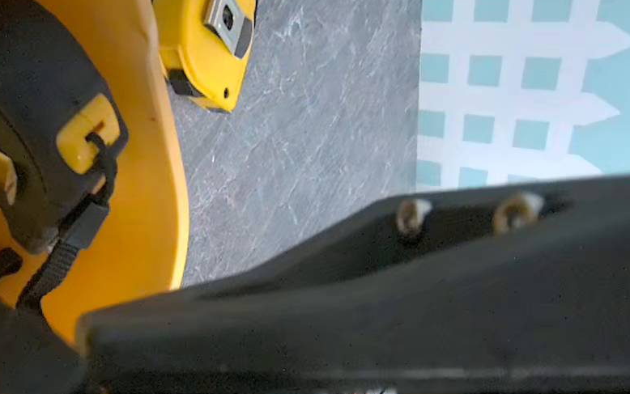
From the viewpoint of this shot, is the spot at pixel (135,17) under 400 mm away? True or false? true
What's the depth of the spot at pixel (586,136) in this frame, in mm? 624
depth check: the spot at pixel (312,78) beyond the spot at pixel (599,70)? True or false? false
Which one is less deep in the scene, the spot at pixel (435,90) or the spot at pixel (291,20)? spot at pixel (291,20)
